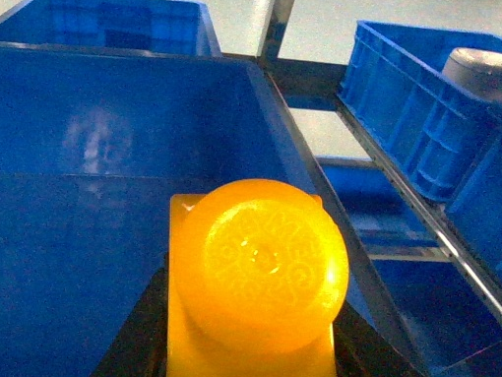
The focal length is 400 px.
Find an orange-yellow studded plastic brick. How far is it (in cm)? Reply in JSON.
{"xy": [260, 264], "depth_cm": 6.4}
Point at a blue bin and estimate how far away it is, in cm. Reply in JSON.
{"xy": [54, 16], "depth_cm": 79.3}
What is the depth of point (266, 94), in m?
0.40
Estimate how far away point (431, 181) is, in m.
0.59
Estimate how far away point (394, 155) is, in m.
0.68
